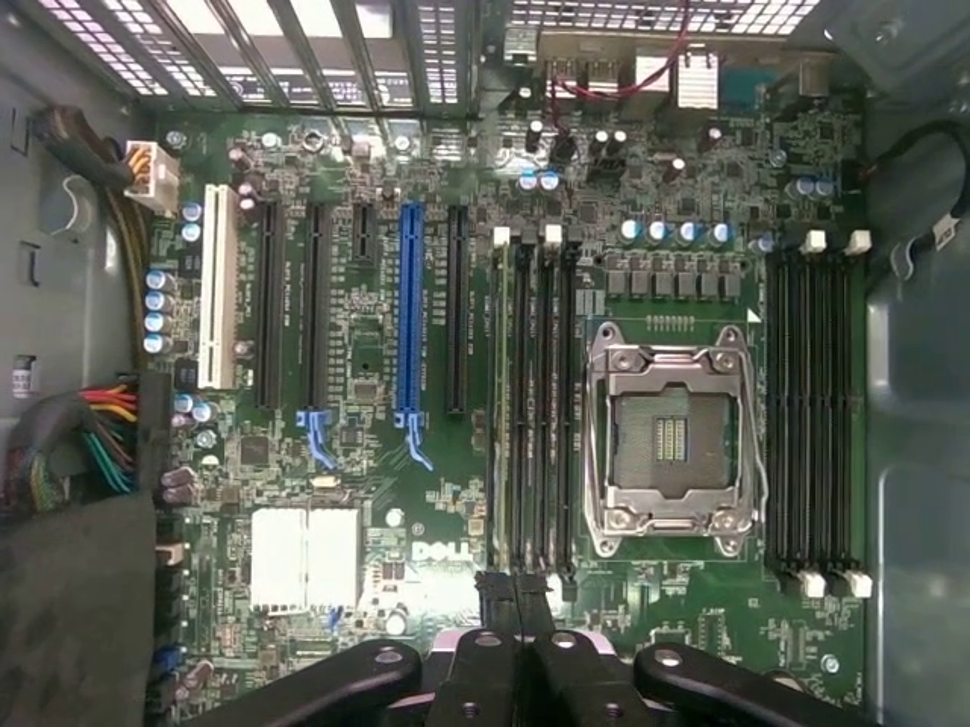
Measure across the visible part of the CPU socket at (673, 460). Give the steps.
True size ≈ 8.3 cm
Opposite edges: (672, 346), (675, 536)
Apparent size = √((675 - 672)² + (536 - 346)²) = 190 px
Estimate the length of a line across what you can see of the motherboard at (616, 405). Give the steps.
True size ≈ 30.3 cm
Opposite edges: (176, 414), (861, 401)
Apparent size = √((861 - 176)² + (414 - 401)²) = 685 px
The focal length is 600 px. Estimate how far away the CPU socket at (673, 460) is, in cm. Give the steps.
Distance = focal length · true size / apparent size = 600 · 8.3 / 190 = 26.2 cm
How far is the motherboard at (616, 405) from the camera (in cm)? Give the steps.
Distance = focal length · true size / apparent size = 600 · 30.3 / 685 = 26.5 cm
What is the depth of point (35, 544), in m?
0.171
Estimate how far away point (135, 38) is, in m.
0.211
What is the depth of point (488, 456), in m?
0.263
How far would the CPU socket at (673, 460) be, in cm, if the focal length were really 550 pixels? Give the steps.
Distance = focal length · true size / apparent size = 550 · 8.3 / 190 = 24.0 cm
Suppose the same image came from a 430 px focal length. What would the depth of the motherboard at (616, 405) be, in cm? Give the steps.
Distance = focal length · true size / apparent size = 430 · 30.3 / 685 = 19.0 cm
